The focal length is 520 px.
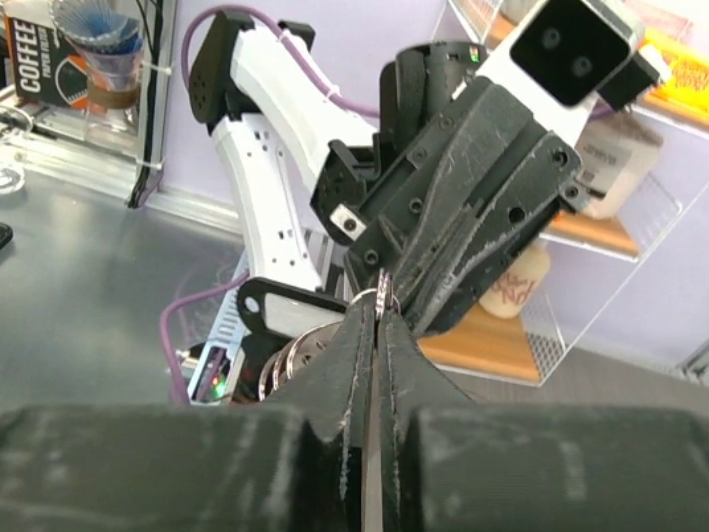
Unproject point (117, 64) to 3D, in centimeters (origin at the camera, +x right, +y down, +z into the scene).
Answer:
(-33.6, -28.6, 74.7)

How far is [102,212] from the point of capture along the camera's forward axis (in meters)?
0.729

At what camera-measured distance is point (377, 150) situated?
13.10 inches

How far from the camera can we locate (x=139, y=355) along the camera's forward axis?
582 mm

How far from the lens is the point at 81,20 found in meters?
0.668

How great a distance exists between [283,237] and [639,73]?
1.164ft

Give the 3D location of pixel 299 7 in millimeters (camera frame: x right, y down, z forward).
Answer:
(-66, -314, 628)

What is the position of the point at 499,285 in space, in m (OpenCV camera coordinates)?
(0.222, 0.029, 0.781)

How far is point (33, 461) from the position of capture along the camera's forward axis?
0.110 feet

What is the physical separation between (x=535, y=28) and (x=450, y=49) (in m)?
0.079

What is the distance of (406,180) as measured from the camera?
0.740ft

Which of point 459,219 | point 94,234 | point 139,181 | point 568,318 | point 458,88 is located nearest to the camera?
point 459,219

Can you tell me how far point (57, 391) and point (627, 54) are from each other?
0.556 m

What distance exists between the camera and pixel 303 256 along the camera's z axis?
0.516 metres

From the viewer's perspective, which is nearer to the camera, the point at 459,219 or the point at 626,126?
the point at 459,219

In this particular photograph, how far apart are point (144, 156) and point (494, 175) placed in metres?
0.659

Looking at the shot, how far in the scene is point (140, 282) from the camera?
25.92 inches

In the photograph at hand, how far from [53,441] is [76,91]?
983mm

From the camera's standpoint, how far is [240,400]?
56.2 centimetres

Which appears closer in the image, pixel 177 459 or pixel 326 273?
pixel 177 459

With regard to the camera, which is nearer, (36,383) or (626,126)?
(36,383)

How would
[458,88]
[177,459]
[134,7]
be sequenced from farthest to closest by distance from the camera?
[134,7]
[458,88]
[177,459]

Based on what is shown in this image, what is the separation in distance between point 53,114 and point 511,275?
777 millimetres
